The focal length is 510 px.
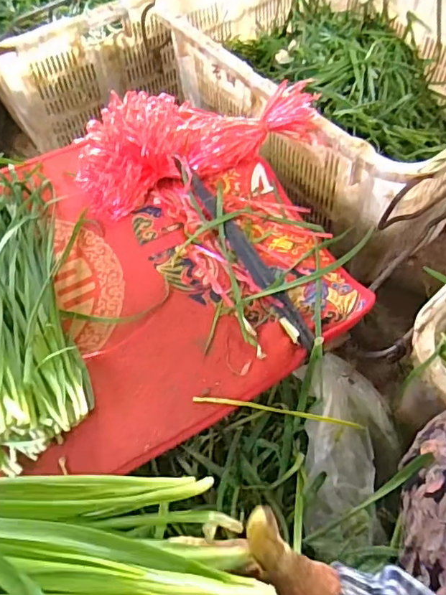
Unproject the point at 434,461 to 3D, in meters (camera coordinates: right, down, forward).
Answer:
(0.179, 0.139, 0.438)

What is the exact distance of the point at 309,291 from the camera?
633 mm

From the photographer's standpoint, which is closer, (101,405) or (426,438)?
(426,438)

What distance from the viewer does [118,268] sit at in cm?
66.9

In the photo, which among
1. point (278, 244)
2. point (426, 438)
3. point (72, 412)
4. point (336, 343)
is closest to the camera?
point (426, 438)

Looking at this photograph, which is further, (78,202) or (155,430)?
(78,202)

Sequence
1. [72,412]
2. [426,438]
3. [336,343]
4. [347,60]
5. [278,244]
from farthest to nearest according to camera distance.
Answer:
[347,60] → [278,244] → [336,343] → [72,412] → [426,438]

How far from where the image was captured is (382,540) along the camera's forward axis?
53.2 cm

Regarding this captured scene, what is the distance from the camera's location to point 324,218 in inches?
38.17

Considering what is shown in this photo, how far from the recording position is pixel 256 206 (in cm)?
72.4

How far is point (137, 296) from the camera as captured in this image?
645 millimetres

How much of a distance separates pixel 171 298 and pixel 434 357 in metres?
0.313

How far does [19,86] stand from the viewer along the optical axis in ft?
3.356

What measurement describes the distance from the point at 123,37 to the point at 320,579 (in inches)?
42.39

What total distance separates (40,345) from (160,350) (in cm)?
13.4

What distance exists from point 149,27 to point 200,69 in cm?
16.8

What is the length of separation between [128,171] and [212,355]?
0.875ft

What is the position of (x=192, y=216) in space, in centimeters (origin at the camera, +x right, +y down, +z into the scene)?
(-4.3, -11.3, 70.9)

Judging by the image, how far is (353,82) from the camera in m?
1.013

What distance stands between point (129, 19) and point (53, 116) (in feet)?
0.866

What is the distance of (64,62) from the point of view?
1.026 meters

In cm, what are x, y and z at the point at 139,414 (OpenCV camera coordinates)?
(-9.2, 12.9, 56.8)
